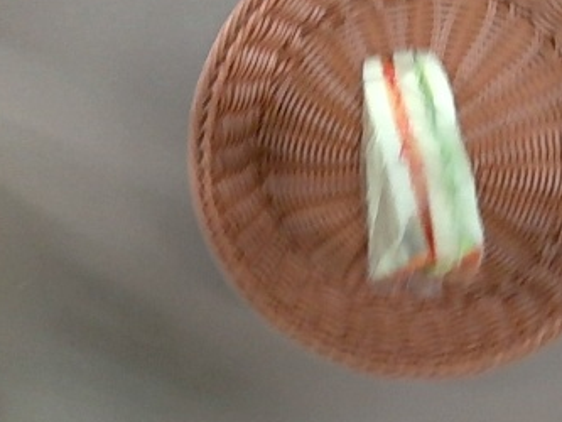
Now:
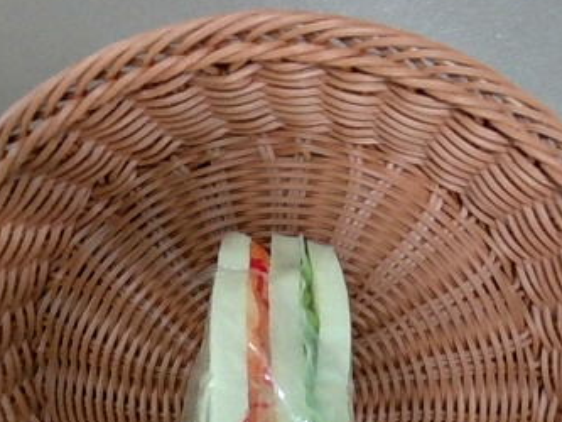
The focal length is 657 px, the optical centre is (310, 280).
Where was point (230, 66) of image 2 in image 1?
out of view
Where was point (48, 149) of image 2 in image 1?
[256, 30]
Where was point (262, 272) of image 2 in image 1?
[391, 76]
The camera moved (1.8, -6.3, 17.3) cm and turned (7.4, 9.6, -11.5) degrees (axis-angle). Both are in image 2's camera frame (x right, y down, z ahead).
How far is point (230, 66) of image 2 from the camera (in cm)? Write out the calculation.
Same point in image 1: out of view, so can't triangulate
Depth by eye ≈ 21.7 cm
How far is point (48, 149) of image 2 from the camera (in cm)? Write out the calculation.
Same point in image 1: (256, 30)
Lens distortion: small
With the camera's turn undone = (256, 30) rotated by (-7.4, -9.6, 11.5) degrees = (190, 102)
Disparity in x = 190 - 48 = 142 px
Pixels from centre = 190 - 310 = -120 px
Depth = (focal length * move right - pixels from centre * move ahead) / disparity = (657 * 1.8 - (-120) * 17.3) / 142 = (1182.6 - (-2076)) / 142 = 3258.6 / 142 = 22.9 cm
